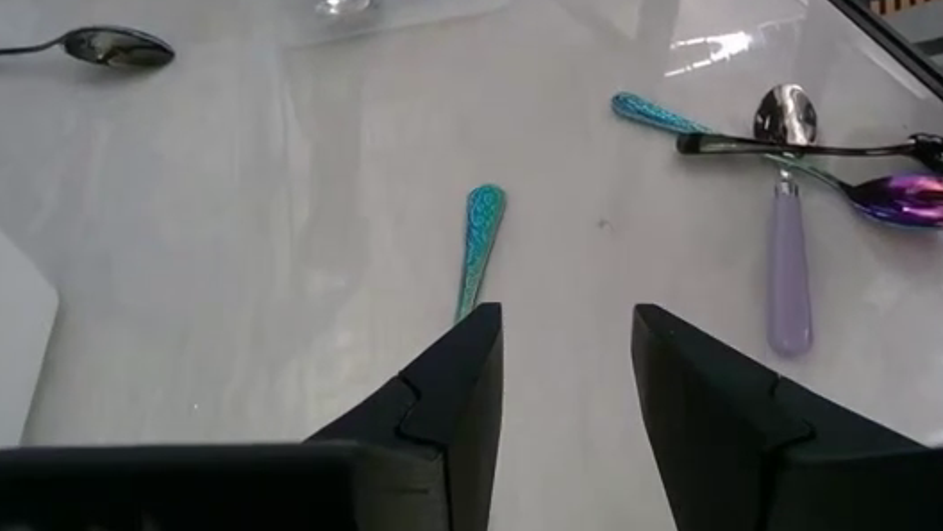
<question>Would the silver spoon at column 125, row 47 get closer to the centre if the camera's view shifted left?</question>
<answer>yes</answer>
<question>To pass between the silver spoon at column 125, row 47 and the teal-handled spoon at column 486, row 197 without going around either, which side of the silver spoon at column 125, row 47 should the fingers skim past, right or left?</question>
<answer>right</answer>
